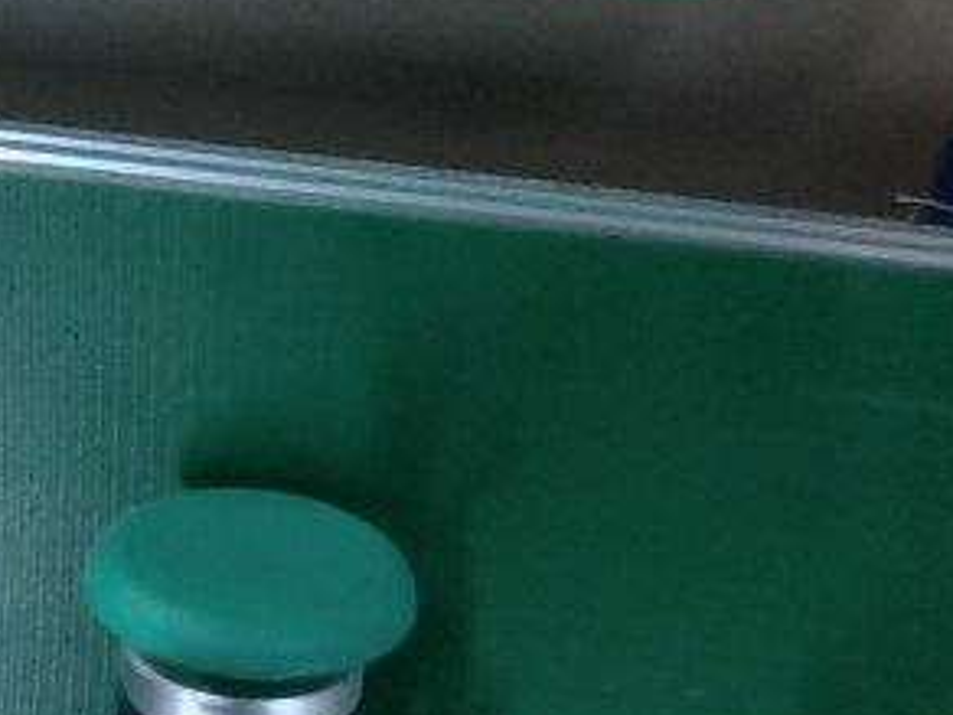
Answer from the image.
**What size is the green button at <233, 586> along its longest edge? In cm, please. Round it. Leave out the unit.**
4

